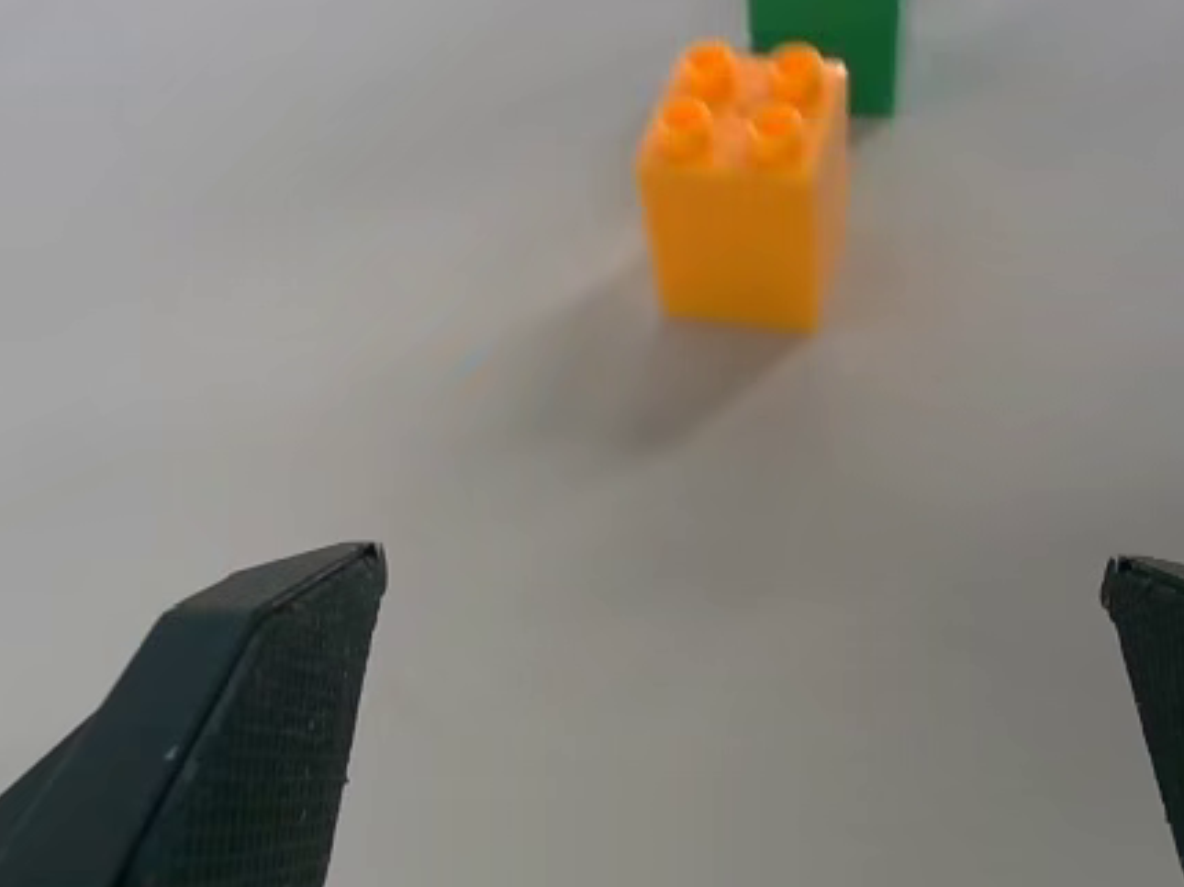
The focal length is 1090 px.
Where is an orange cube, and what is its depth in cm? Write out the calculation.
Location: (744, 141)
Edges: (737, 319), (745, 55)
Size in pixels = √((745 - 737)² + (319 - 55)²) = 264 px
Physical size ≈ 5.1 cm
Distance = focal length · physical size / size in pixels = 1090 · 5.1 / 264 = 21.1 cm
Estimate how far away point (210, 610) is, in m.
0.076
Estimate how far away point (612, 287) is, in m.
0.232
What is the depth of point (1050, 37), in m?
0.248
